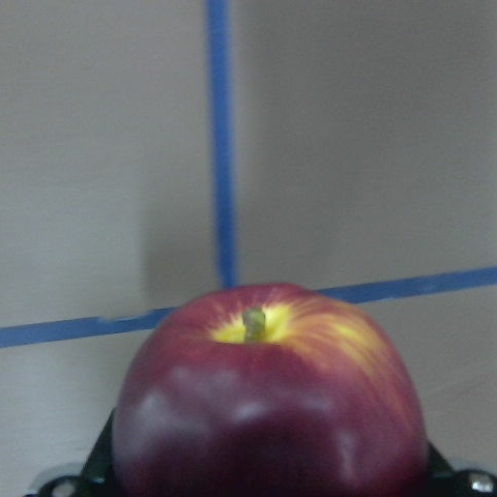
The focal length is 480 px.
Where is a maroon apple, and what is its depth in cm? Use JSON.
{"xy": [271, 390], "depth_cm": 13.8}
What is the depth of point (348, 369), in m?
0.15
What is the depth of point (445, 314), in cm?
27.7
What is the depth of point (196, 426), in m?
0.13
